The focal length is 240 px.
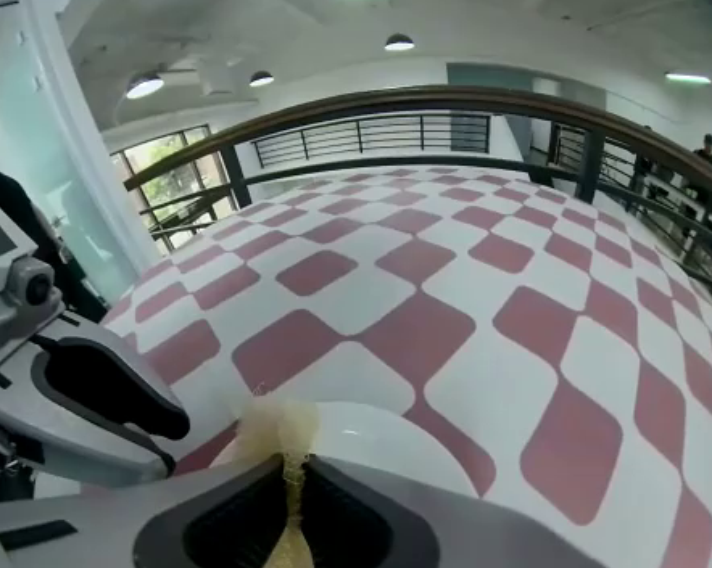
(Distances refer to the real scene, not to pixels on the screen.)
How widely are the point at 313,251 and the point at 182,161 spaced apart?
3.487ft

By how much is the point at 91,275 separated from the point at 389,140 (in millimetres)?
5623

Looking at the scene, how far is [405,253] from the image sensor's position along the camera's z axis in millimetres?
289

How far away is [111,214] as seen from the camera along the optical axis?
0.804 meters

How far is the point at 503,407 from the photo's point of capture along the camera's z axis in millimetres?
135

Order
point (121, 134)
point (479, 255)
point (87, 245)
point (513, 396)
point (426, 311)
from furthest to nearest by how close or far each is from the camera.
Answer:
point (121, 134)
point (87, 245)
point (479, 255)
point (426, 311)
point (513, 396)

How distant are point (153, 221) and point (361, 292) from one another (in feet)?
15.914

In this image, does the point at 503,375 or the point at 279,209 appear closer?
the point at 503,375

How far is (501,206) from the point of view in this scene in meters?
0.404

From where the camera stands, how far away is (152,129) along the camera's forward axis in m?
2.800

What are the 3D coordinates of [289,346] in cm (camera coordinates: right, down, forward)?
(-5.3, 5.0, 18.4)

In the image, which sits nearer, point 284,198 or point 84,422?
point 84,422

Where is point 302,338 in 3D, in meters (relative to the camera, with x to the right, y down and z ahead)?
(-0.044, 0.045, 0.190)

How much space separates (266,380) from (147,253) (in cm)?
134.6

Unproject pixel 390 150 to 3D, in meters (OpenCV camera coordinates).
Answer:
(0.847, -2.974, 5.294)

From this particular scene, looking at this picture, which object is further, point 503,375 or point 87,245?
point 87,245

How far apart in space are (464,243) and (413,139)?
571.8 centimetres

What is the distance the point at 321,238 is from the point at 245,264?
0.112m

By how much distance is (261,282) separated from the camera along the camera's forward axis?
0.267 metres

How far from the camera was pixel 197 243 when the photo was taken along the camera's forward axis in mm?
407

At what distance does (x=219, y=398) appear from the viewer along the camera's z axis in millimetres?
144

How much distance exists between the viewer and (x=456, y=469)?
102 mm

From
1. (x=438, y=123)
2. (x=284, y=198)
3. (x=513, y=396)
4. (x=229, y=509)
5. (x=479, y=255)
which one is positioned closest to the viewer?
(x=229, y=509)
